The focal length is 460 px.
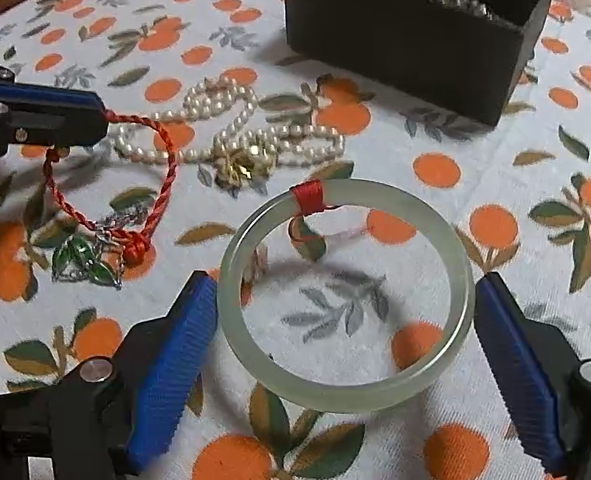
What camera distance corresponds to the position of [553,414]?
0.068m

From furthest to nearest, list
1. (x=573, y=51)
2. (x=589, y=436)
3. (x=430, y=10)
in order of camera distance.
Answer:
(x=573, y=51) > (x=430, y=10) > (x=589, y=436)

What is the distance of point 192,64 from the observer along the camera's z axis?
245mm

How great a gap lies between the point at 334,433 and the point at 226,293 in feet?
0.181

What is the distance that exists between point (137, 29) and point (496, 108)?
23.6 centimetres

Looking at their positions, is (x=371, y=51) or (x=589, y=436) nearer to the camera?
(x=589, y=436)

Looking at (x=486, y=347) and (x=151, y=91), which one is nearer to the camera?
(x=486, y=347)

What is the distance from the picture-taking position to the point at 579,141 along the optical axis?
0.195 meters

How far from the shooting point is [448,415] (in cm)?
13.2

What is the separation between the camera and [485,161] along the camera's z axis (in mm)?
191

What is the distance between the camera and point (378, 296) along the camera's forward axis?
0.158 meters

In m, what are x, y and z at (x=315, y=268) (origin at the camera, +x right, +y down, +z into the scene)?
(0.007, 0.011, 0.166)

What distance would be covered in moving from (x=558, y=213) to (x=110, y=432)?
18.2cm

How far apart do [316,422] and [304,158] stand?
112mm

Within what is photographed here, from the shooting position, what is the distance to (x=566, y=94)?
8.55 inches

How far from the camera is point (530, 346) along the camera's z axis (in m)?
0.082

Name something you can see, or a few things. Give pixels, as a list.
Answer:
- pale green jade bangle (344,295)

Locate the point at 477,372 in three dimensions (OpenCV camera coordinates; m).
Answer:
(0.059, 0.046, 0.139)
